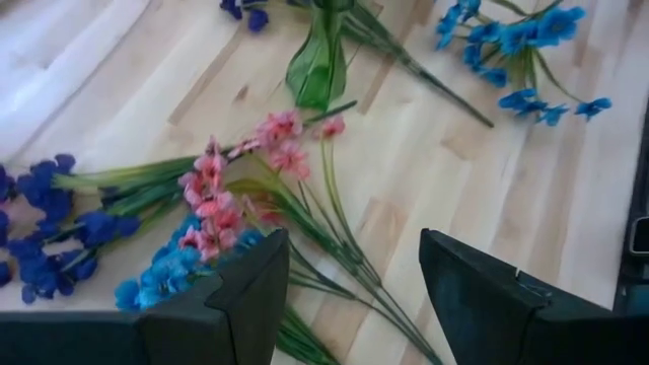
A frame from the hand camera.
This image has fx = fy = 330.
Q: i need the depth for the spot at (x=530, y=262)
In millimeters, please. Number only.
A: 338
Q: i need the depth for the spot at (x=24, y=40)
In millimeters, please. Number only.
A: 333
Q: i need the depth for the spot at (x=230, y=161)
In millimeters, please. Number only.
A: 318
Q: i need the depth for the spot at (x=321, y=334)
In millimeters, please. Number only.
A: 290
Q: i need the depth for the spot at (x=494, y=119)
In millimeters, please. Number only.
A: 385
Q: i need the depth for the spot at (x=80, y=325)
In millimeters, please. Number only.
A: 35
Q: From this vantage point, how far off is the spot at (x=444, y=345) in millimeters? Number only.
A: 302
